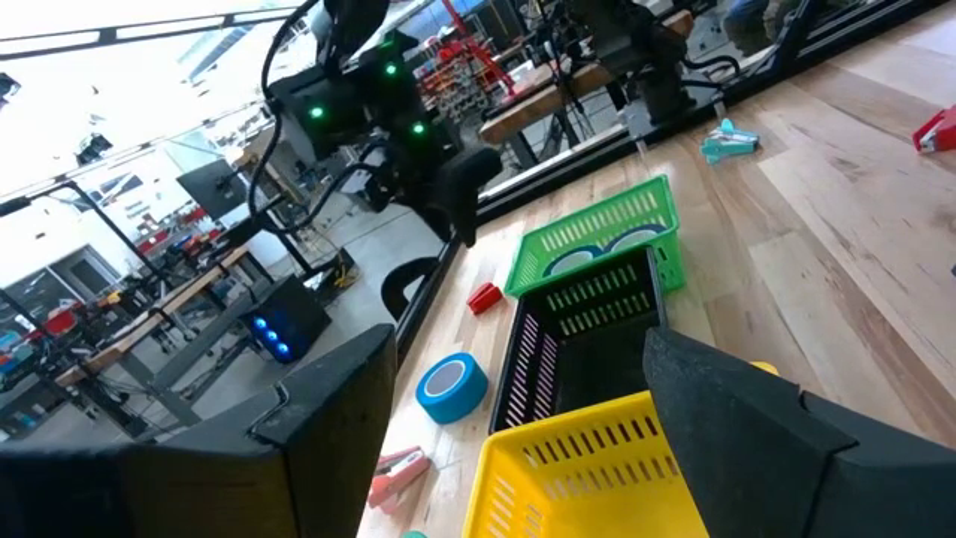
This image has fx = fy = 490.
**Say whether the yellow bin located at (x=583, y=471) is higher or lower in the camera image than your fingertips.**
lower

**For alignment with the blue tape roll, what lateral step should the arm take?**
left 1.4 inches

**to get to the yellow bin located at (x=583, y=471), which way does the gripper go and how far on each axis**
right 1.8 inches, then down 5.5 inches, then forward 4.7 inches

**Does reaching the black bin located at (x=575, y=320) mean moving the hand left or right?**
right

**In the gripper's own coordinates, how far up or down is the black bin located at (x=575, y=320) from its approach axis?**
down 4.7 inches

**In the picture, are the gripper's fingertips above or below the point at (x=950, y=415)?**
above

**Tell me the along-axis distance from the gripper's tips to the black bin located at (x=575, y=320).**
10.6 inches

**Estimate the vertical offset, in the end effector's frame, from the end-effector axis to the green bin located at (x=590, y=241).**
down 3.1 inches

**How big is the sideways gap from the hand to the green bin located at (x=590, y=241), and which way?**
right 3.8 inches

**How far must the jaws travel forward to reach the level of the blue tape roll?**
10.0 inches

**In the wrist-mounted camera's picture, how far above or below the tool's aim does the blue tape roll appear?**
down 6.9 inches

